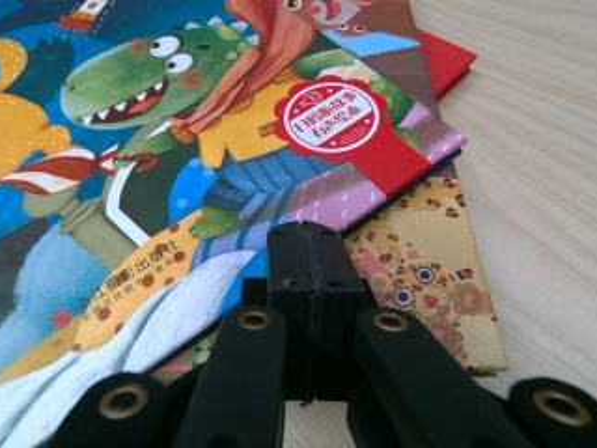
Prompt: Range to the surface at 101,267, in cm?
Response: 9.5 cm

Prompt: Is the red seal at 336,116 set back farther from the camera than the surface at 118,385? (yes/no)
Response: yes

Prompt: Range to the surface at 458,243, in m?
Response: 0.118 m

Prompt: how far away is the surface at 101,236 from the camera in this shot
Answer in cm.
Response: 10.0 cm

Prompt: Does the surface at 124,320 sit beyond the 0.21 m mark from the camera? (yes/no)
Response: no

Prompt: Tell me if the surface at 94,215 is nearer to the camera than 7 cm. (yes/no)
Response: no

